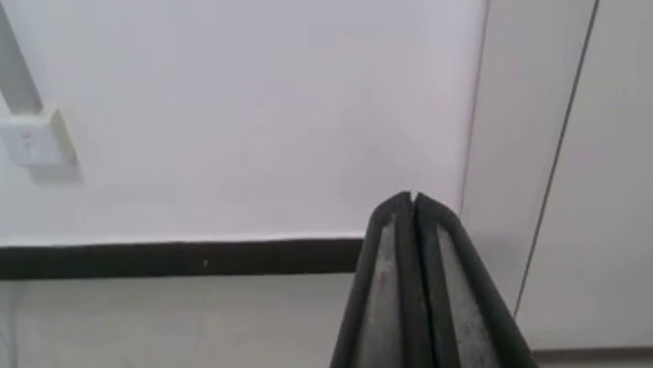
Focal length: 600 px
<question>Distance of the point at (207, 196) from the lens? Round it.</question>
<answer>72 cm.</answer>
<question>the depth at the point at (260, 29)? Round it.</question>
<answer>61 cm.</answer>
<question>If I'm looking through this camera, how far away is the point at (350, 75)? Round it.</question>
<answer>63 cm.</answer>
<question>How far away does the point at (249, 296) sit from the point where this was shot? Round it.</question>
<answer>77 cm.</answer>
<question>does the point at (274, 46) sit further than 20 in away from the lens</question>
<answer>Yes.</answer>
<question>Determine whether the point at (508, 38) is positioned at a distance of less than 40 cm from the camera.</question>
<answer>No.</answer>
